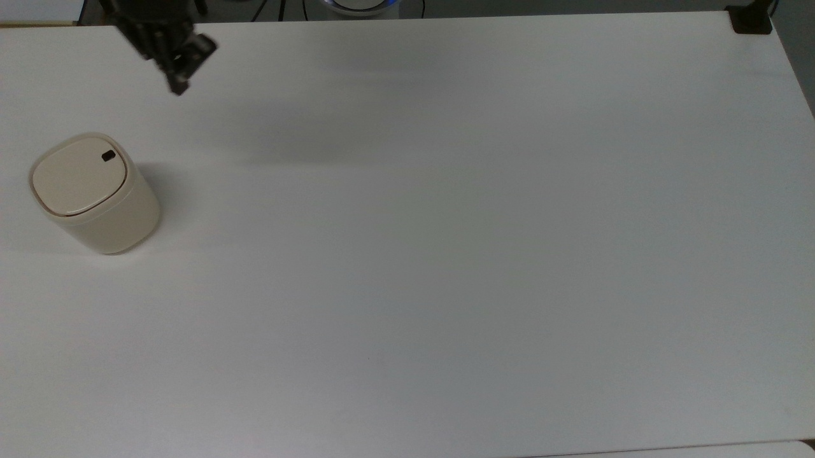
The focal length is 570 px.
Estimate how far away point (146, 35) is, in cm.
60.9
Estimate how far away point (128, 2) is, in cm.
54.4
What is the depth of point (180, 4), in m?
0.570
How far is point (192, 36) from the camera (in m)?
0.598
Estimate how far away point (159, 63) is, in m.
0.647
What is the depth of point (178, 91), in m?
0.677
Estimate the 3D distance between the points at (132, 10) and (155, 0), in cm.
2.6
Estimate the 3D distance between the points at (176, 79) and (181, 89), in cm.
1.6
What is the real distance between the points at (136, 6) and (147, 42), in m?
0.074
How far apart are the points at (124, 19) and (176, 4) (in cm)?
9.7
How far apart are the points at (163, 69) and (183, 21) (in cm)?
9.1
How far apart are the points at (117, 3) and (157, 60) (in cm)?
9.6
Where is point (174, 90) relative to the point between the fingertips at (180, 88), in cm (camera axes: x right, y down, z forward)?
-0.5, 0.5, -0.7
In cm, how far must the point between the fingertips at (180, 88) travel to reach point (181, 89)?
1.4
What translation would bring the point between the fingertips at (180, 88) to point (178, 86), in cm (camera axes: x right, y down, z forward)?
0.5, 0.2, -1.8
